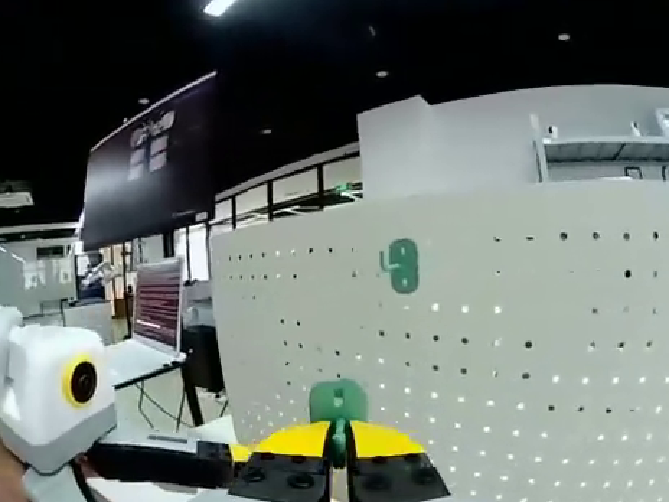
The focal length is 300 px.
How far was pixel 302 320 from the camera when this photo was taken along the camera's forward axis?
1.060 ft

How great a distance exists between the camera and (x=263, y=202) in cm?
454.8

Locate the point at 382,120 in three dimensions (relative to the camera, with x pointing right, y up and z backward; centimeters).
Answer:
(47.4, 130.6, -282.0)

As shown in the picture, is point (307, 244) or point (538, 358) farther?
point (307, 244)

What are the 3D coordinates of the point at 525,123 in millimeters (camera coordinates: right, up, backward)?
(1636, 1149, -2103)

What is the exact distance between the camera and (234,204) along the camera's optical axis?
16.047ft

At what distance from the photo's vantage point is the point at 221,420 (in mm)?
544

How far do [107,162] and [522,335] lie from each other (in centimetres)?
103.1

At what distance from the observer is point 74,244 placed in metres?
3.79

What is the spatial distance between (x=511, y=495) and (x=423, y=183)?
2.63m

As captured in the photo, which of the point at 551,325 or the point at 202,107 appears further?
the point at 202,107

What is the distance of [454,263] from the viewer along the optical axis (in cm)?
22.2

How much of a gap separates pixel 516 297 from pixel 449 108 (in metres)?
2.88

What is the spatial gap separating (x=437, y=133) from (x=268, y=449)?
2.95 meters

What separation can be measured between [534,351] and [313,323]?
21.5 centimetres

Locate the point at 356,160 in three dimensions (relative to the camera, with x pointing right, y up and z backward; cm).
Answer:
(27.5, 112.2, -367.0)

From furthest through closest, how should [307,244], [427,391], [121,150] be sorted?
[121,150]
[307,244]
[427,391]

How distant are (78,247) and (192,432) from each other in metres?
5.42

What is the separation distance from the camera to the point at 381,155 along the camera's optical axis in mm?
2816

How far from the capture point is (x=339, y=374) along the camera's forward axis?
296mm

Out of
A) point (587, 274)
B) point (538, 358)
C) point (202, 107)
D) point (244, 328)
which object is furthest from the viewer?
point (202, 107)

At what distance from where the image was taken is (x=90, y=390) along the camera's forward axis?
0.11m

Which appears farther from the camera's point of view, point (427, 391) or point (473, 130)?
point (473, 130)
